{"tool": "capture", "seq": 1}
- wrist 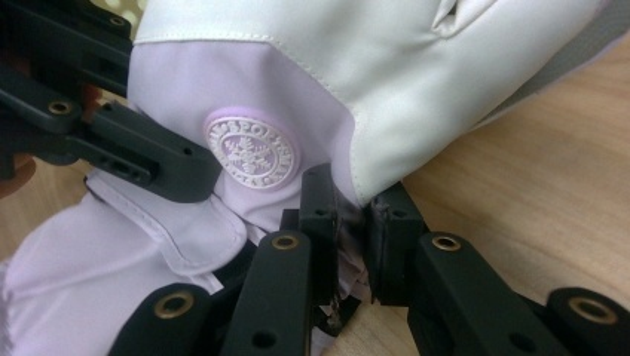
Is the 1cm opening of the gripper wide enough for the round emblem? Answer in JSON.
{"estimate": false}
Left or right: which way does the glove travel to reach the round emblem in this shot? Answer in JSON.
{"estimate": "left"}
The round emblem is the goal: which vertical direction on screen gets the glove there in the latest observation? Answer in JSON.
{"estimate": "down"}
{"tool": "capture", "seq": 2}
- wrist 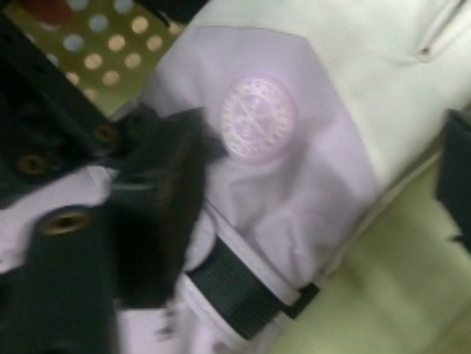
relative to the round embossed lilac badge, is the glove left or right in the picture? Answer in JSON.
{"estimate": "right"}
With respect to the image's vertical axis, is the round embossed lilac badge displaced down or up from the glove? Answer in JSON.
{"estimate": "down"}
